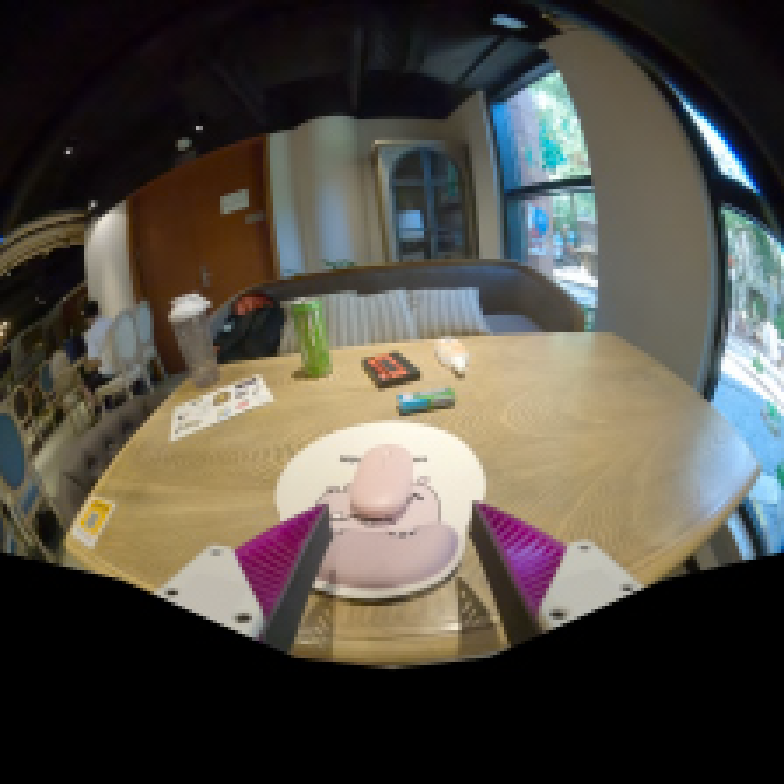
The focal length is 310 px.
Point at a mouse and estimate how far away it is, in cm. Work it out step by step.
Position in the image: (383, 484)
Opposite edges: (355, 481), (411, 481)
Span in the image = 411 - 355 = 56 px
Physical span ~ 5.7 cm
Distance from the camera = focal length * physical span / span in the image = 310 * 5.7 / 56 = 31.6 cm
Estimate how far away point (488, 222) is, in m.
2.231
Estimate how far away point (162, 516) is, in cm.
27.5
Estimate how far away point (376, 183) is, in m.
2.358
